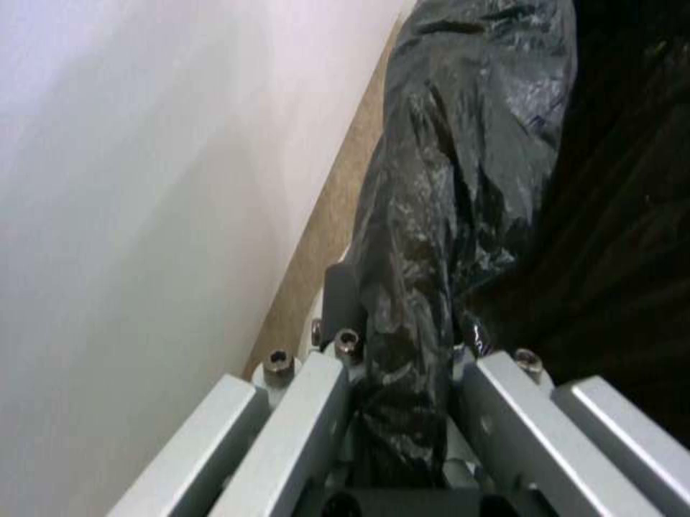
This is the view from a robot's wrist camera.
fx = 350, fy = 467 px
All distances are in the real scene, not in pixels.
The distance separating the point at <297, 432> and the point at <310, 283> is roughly 432 mm.
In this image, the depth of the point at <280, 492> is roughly 64 mm.
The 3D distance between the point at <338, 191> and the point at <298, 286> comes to 165 mm.
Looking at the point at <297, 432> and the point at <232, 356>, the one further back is the point at <232, 356>.
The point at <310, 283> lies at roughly 504 mm from the camera.
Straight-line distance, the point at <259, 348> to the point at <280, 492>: 395 mm.
